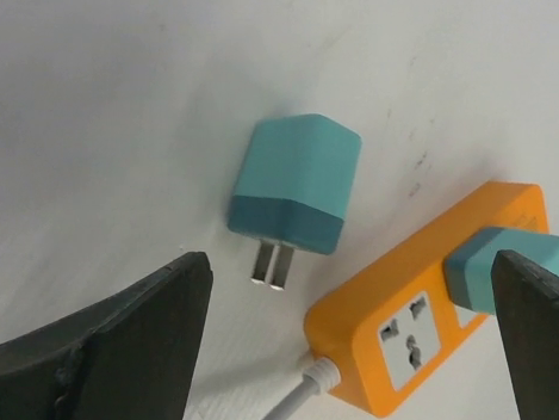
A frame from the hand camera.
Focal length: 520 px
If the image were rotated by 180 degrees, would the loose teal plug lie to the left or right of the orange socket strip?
right
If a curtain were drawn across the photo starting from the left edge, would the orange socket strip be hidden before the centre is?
no
